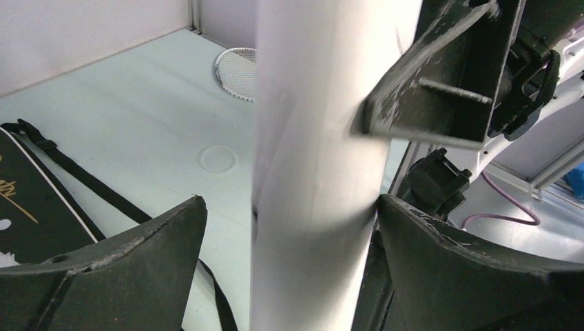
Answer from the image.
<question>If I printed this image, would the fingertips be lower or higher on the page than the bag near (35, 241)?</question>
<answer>higher</answer>
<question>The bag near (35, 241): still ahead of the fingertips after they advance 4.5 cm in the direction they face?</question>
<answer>yes</answer>
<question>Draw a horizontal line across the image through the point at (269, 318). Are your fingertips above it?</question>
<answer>yes</answer>
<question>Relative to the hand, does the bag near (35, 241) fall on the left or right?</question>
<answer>left</answer>
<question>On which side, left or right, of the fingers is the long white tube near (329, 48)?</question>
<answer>right</answer>
